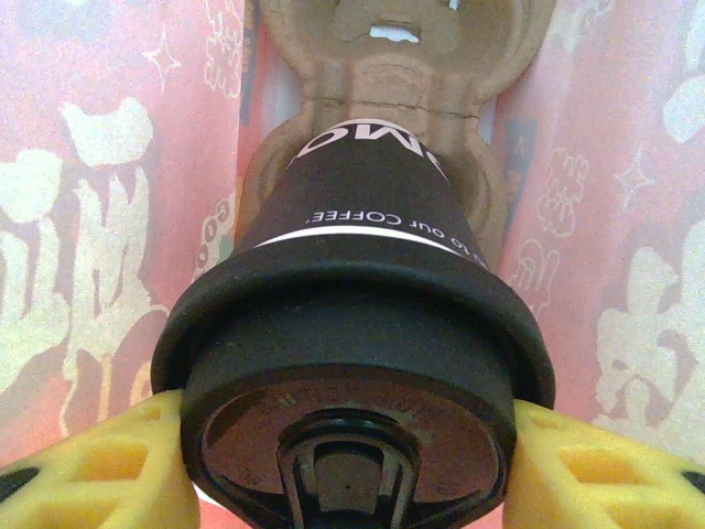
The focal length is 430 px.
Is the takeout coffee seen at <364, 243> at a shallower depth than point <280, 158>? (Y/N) Y
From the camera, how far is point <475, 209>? Approximately 0.191 meters
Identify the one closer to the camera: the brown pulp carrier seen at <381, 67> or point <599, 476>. Point <599, 476>
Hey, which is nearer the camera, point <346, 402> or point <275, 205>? Point <346, 402>
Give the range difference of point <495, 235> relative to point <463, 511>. Approximately 0.112 meters
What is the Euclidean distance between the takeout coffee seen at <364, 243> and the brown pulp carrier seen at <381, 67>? Approximately 0.125 meters
